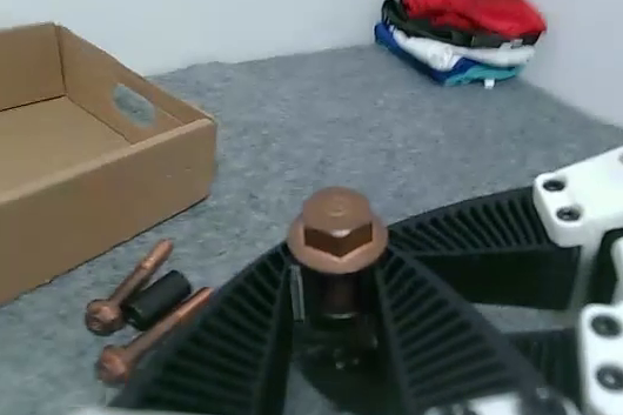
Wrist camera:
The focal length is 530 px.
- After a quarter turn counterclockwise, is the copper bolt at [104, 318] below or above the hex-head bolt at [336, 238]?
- Below
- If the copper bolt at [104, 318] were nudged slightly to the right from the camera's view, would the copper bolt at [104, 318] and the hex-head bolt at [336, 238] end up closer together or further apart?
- Closer together
